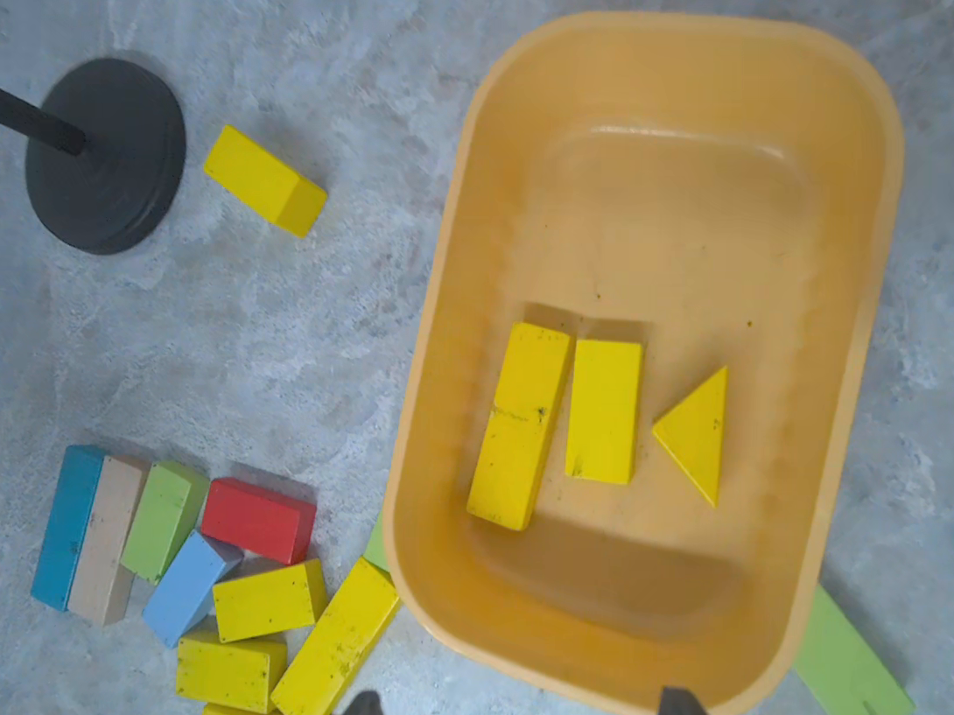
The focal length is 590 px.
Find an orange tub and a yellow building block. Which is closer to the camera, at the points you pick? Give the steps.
Orange tub: at (670, 204), depth ≈ 28.3 cm
Yellow building block: at (244, 167), depth ≈ 32.3 cm
Compare the depths: 28.3 < 32.3
Closer: orange tub
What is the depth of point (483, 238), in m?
0.269
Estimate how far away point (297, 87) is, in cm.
35.2
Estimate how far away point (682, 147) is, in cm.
28.2
